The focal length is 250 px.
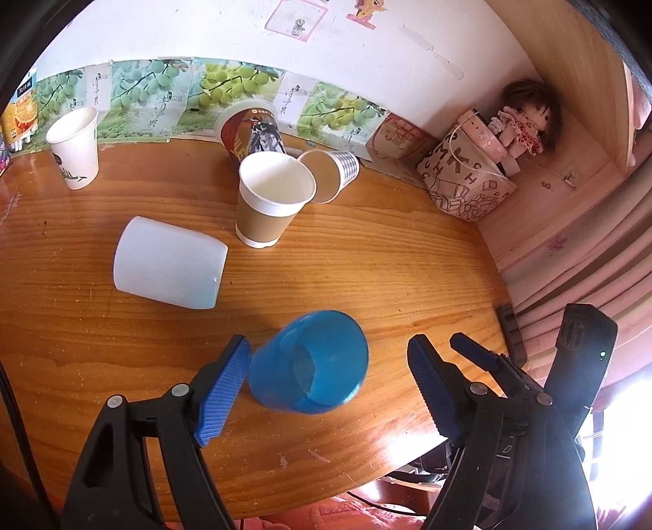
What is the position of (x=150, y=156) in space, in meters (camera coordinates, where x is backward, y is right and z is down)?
(-0.247, -0.236, -0.155)

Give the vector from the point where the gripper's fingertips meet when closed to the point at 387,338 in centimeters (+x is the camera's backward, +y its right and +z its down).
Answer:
(-15.4, 7.2, 4.4)

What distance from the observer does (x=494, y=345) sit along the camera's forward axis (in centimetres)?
39.0

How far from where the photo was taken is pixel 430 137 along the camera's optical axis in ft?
1.584

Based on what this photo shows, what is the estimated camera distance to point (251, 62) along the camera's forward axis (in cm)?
27.7

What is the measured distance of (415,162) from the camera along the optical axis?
55.1 cm

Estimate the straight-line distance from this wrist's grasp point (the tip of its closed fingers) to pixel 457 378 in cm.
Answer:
7.2

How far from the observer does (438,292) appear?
0.368 meters

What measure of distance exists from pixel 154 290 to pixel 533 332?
738mm

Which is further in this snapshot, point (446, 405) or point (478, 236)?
point (478, 236)

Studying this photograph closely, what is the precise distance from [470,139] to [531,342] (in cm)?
51.2

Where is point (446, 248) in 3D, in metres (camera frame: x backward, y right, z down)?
(-0.446, 0.231, -0.048)

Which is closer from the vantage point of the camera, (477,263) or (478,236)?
(477,263)

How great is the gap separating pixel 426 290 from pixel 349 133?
1.116 feet

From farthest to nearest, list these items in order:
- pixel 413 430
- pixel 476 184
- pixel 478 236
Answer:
pixel 478 236 > pixel 476 184 > pixel 413 430

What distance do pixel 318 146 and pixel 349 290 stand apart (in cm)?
28.1

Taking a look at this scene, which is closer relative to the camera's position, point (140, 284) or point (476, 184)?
point (140, 284)

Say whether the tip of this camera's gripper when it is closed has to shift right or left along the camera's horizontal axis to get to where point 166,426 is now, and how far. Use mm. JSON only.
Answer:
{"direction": "left", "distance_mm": 47}

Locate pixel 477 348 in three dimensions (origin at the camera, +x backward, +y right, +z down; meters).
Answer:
(-0.206, 0.148, 0.075)

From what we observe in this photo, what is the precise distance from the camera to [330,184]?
0.304 meters

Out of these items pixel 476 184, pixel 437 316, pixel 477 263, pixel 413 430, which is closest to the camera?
pixel 413 430

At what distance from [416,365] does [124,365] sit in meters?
0.218

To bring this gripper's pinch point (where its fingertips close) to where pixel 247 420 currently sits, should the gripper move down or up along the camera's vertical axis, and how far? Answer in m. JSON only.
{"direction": "down", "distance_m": 0.091}

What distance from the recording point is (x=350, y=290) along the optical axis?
293 millimetres

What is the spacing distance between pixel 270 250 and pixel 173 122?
278 mm

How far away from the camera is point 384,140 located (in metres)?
0.480

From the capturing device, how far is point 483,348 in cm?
20.3
